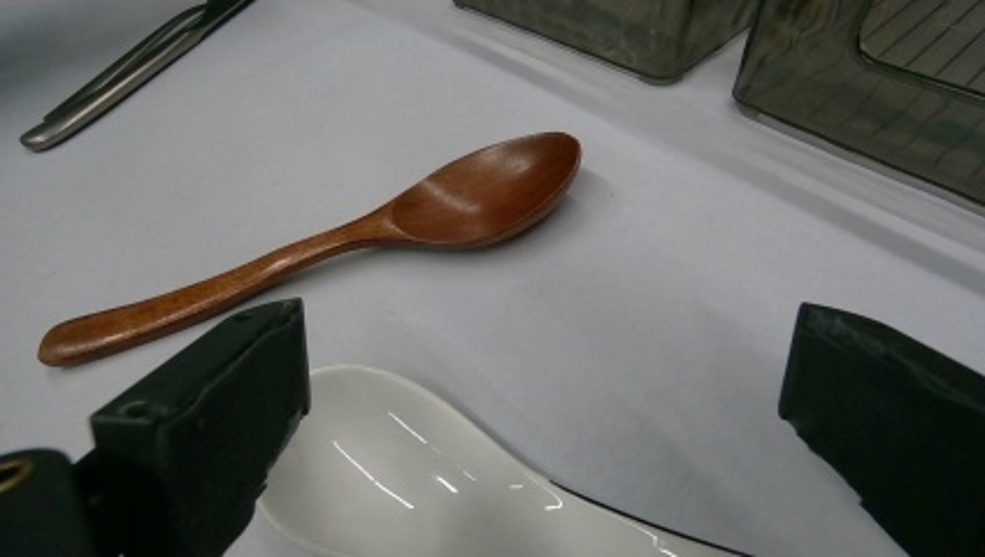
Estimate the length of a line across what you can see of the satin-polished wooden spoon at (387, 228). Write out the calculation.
True size: about 17.8 cm
Edge pixels: (41, 344), (577, 165)
Size in pixels = sqrt((577 - 41)^2 + (344 - 165)^2) = 565 px
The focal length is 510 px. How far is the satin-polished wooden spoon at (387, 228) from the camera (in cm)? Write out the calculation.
Distance = focal length * true size / size in pixels = 510 * 17.8 / 565 = 16.1 cm
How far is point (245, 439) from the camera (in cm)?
6.5
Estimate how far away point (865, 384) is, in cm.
6.8
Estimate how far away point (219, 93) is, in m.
0.260
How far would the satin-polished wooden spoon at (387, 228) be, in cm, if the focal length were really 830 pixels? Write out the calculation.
Distance = focal length * true size / size in pixels = 830 * 17.8 / 565 = 26.1 cm
